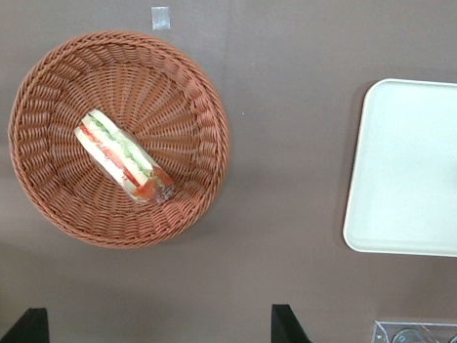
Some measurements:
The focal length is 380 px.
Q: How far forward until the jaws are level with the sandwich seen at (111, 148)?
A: 12.7 inches
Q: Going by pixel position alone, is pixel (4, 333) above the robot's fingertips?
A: no
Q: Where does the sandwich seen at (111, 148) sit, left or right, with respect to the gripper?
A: left
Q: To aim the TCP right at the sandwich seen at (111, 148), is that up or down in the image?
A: up
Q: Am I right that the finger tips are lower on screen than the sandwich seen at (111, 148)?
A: yes
